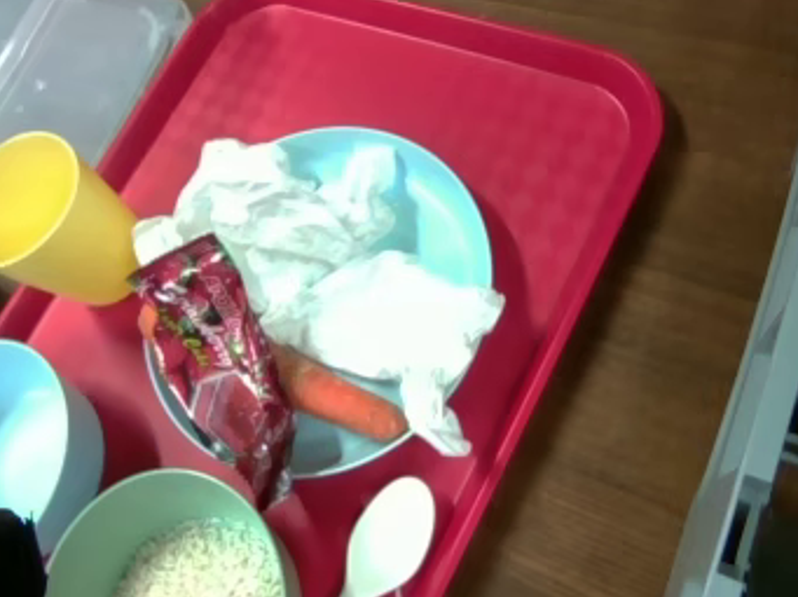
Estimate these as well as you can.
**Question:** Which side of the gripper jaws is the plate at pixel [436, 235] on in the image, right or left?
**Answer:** right

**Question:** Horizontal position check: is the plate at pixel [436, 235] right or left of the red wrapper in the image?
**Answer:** right

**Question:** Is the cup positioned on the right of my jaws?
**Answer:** nope

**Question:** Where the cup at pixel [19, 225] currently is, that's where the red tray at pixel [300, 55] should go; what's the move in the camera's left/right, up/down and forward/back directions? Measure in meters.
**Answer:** left 0.145 meters, down 0.108 meters, back 0.057 meters

